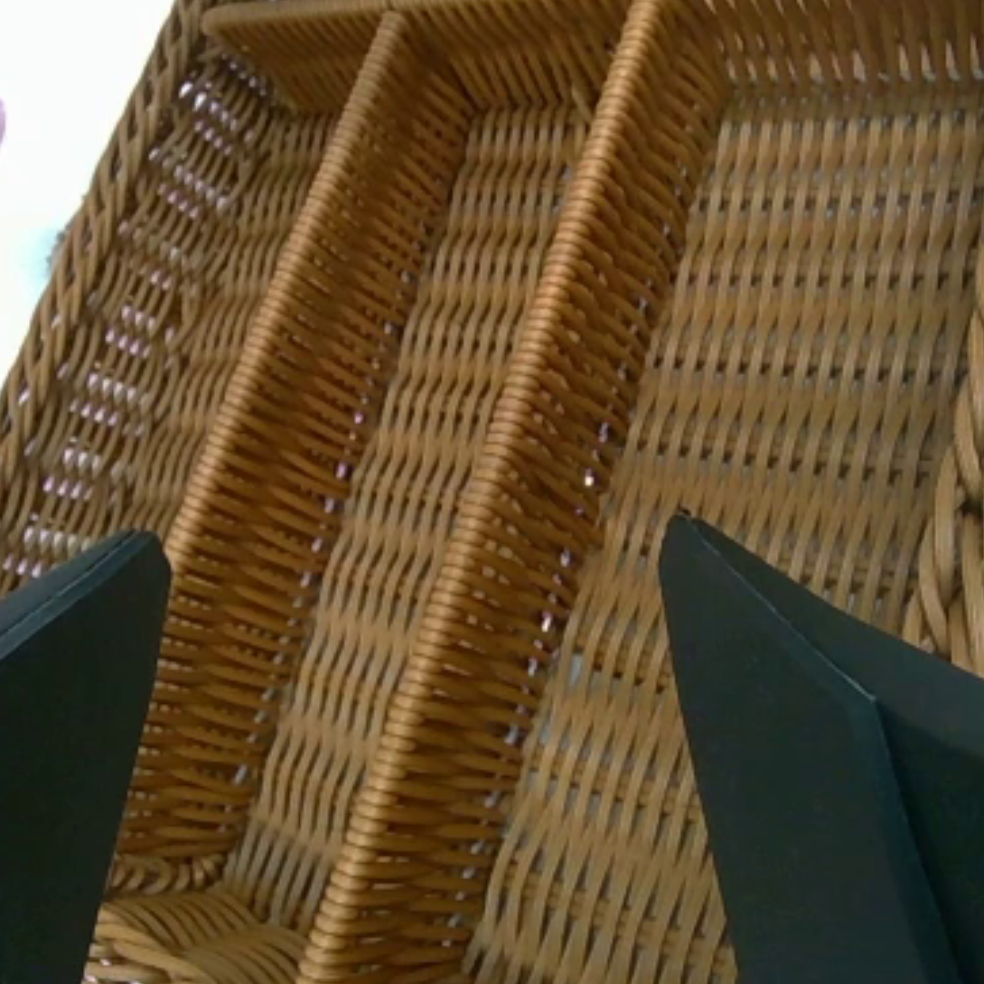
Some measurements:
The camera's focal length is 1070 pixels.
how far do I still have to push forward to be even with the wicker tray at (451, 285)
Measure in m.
about 0.159m
